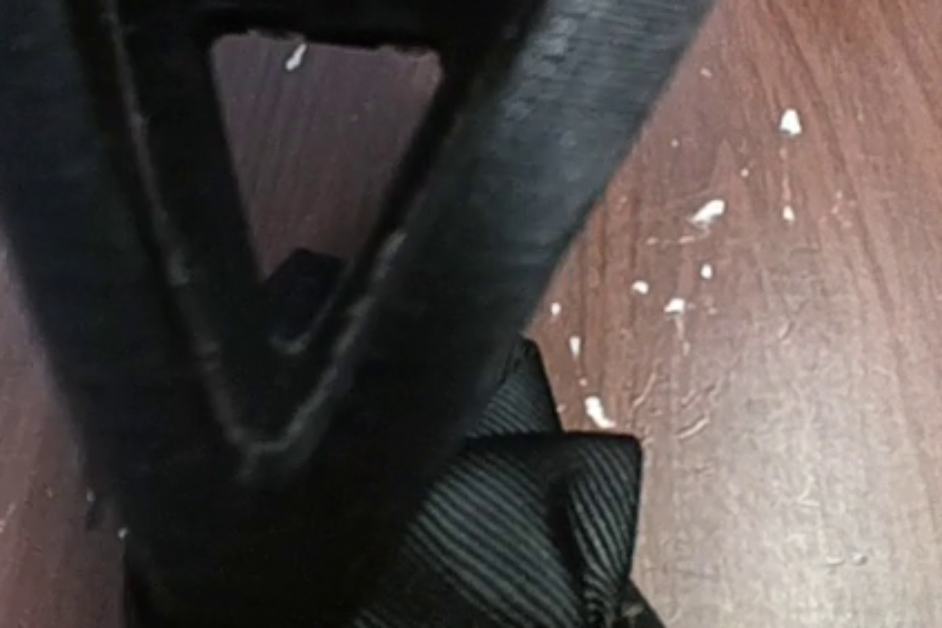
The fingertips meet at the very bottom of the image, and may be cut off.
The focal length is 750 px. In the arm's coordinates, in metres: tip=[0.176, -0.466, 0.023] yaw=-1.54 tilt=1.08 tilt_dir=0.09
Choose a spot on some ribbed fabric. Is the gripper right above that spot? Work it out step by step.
Ribbed fabric: pixel (493, 577)
Going straight down, the gripper lands at: (452, 609)
Error right in the image ≈ 0.008 m
Error up in the image ≈ -0.001 m
Image right, in the arm's axes = (cos(yaw), sin(yaw)) = (cos(-1.54), sin(-1.54)) = (0.031, -1.000)
Image up, in the arm's axes = (-sin(yaw), cos(yaw)) = (1.000, 0.031)
Move = error right × image right + error up × image up = 0.008 × (0.031, -1.000) + (-0.001) × (1.000, 0.031) = (-0.001, -0.008) m
Target = tip + move = (0.176, -0.466) + (-0.001, -0.008) = (0.175, -0.474) m
Length of the move = √((-0.001)² + (-0.008)²) = 0.008 m
Lined up (within 0.02 m)? 0.008 < 0.02, so yes
